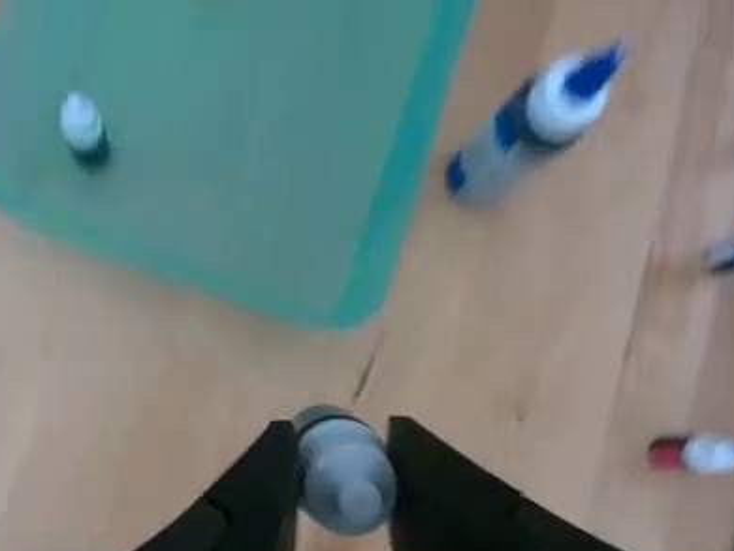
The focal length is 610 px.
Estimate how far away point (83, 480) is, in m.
0.288
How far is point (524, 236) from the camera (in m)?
0.338
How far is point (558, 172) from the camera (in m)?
0.346
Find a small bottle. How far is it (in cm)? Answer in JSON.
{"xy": [548, 113], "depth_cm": 25.0}
